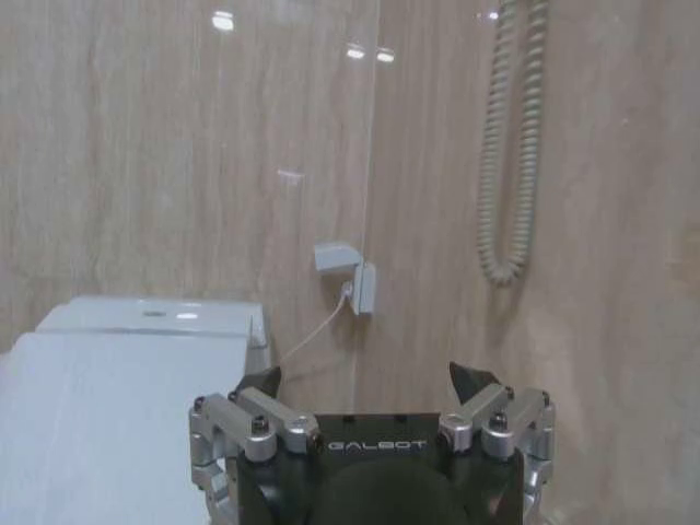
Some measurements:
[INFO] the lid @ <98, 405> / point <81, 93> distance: 0.630 metres.
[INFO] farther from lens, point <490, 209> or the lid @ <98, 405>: The lid @ <98, 405>.
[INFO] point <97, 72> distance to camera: 0.825 metres.
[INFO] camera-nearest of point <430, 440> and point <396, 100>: Point <430, 440>.
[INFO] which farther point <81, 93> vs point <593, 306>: Point <81, 93>.
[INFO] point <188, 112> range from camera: 0.861 metres.
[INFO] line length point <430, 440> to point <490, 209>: 0.265 metres.
